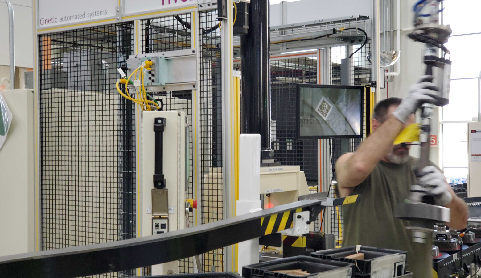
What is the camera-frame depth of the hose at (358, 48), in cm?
452.3
